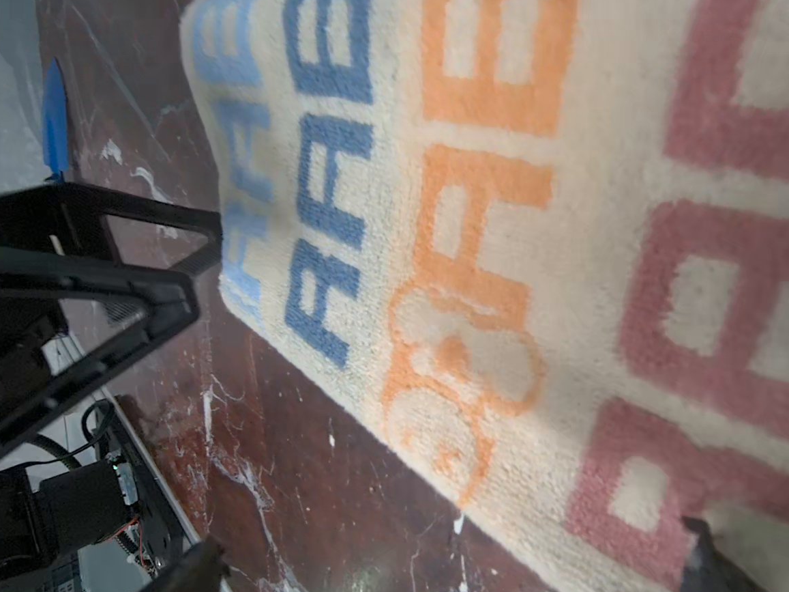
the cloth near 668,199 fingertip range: 8 cm
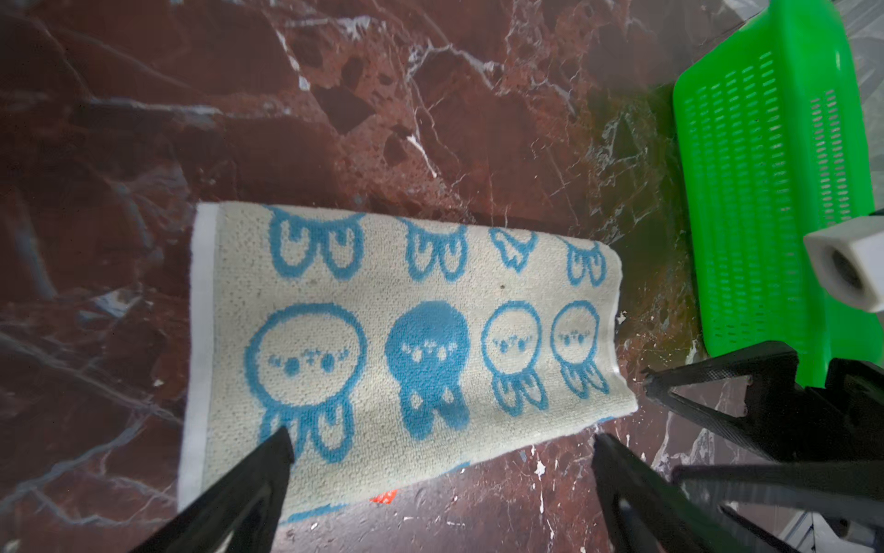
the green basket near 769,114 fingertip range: 37 cm
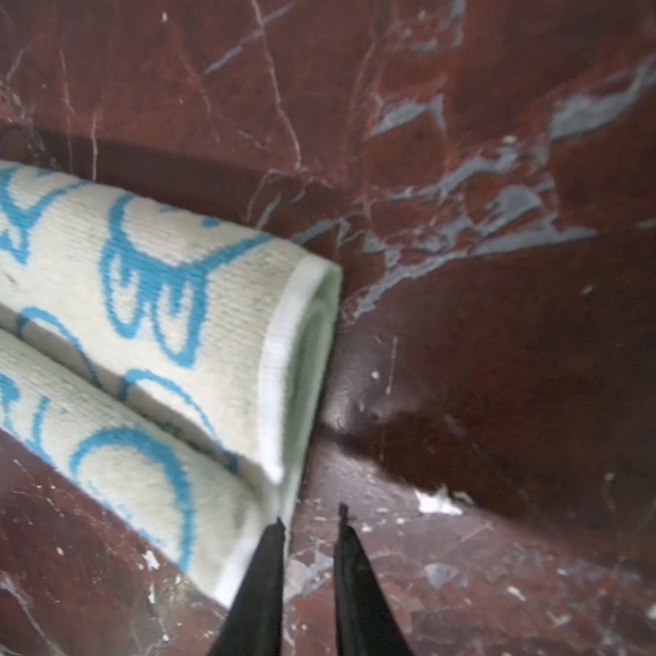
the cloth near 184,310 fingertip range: 6 cm
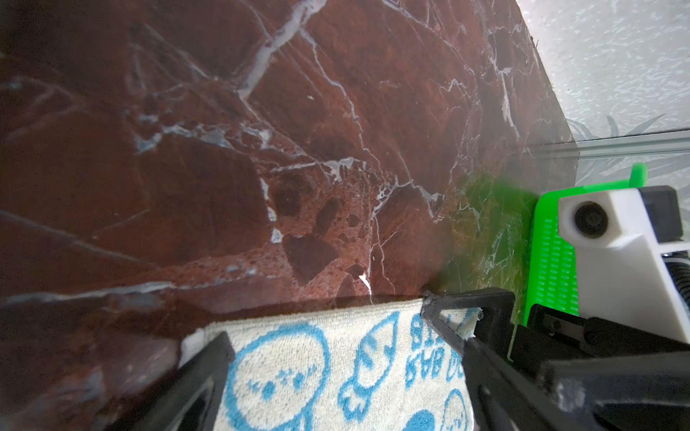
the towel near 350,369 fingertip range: 5 cm
